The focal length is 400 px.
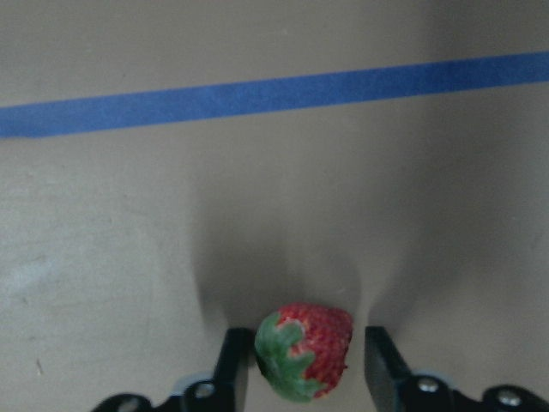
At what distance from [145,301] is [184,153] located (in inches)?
2.18

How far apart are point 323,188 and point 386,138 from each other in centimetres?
2.7

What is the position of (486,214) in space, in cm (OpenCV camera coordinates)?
(8.0, 0.3, 15.1)

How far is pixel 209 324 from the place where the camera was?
0.148m

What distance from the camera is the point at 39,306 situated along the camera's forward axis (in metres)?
0.137

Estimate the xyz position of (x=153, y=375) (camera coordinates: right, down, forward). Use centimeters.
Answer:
(-4.6, 6.4, 15.0)

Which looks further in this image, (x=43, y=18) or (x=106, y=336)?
(x=106, y=336)

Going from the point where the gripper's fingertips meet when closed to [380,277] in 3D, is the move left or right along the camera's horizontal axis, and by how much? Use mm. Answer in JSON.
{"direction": "right", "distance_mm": 28}

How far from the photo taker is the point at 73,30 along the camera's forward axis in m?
0.115

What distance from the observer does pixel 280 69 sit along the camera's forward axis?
12.6 centimetres

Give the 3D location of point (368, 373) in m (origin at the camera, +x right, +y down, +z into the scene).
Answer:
(0.035, 0.063, 0.150)

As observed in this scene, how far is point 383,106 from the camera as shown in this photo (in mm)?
134

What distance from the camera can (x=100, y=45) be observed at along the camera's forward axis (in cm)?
11.7

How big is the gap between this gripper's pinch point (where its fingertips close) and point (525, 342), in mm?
96

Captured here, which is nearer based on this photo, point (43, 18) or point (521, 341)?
point (43, 18)

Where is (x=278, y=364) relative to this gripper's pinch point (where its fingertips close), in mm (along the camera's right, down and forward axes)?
(-11, -8, -35)

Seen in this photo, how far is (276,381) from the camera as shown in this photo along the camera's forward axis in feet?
0.421

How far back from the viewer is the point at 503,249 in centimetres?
15.6

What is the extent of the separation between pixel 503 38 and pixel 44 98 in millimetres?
149

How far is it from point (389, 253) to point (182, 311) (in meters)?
0.080

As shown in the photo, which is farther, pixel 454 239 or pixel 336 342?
pixel 454 239

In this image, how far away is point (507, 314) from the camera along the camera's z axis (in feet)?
0.542

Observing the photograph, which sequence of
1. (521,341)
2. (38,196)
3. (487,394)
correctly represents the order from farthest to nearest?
1. (521,341)
2. (38,196)
3. (487,394)

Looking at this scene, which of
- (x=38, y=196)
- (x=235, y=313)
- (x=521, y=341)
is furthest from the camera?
(x=521, y=341)
